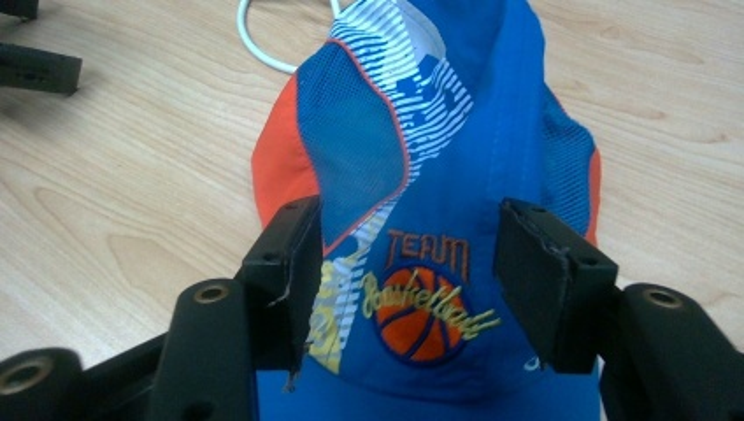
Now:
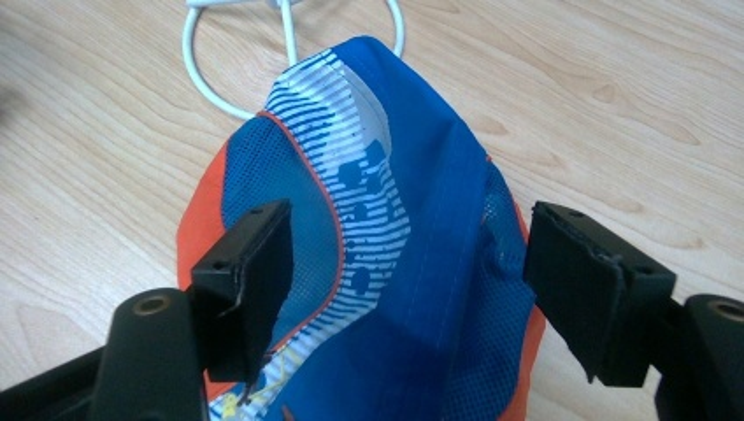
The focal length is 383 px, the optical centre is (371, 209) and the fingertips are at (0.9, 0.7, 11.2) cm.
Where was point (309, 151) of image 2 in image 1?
[369, 71]
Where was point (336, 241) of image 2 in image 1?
[399, 145]
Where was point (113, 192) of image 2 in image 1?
[186, 139]
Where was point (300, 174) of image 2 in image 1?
[364, 89]
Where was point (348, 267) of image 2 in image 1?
[414, 163]
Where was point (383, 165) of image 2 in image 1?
[438, 69]
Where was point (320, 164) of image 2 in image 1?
[379, 81]
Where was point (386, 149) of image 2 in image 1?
[440, 56]
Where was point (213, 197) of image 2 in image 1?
[288, 114]
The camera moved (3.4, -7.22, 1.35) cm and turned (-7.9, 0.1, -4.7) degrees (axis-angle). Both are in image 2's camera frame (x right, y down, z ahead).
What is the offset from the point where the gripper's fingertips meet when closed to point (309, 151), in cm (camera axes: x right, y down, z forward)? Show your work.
Same point in image 1: (369, 71)
Lens distortion: small
With the camera's turn undone = (369, 71) rotated by (7.9, -0.1, 4.7) degrees = (382, 8)
Parallax in y = 8 - 151 = -143 px
Pixels from centre = 8 - 209 = -201 px
Depth = (focal length * move down - pixels from centre * move ahead) / parallax = (383 * (-7.22) - (-201) * 1.35) / (-143) = (-2765.26 - (-271.35)) / (-143) = -2493.91 / (-143) = 17.4 cm
Right of the camera = (x - centre x) * depth / focal length = (309 - 371) * 17.4 / 383 = -2.8 cm
Down from the camera = (y - centre y) * depth / focal length = (151 - 209) * 17.4 / 383 = -2.6 cm
Offset = (right, down, depth) - fingertips = (-2.8, -2.6, 17.4) - (0.9, 0.7, 11.2) = (-3.7, -3.3, 6.2) cm
Between the fingers? no
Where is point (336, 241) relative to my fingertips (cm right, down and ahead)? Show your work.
Same point in image 1: (399, 145)
Lens distortion: small
With the camera's turn undone = (399, 145) rotated by (7.9, -0.1, 4.7) degrees = (407, 92)
Parallax in y = 92 - 241 = -149 px
Pixels from centre = 92 - 209 = -117 px
Depth = (focal length * move down - pixels from centre * move ahead) / parallax = (383 * (-7.22) - (-117) * 1.35) / (-149) = (-2765.26 - (-157.95)) / (-149) = -2607.31 / (-149) = 17.5 cm
Right of the camera = (x - centre x) * depth / focal length = (336 - 371) * 17.5 / 383 = -1.6 cm
Down from the camera = (y - centre y) * depth / focal length = (241 - 209) * 17.5 / 383 = 1.5 cm
Offset = (right, down, depth) - fingertips = (-1.6, 1.5, 17.5) - (0.9, 0.7, 11.2) = (-2.5, 0.8, 6.3) cm
Between the fingers? no
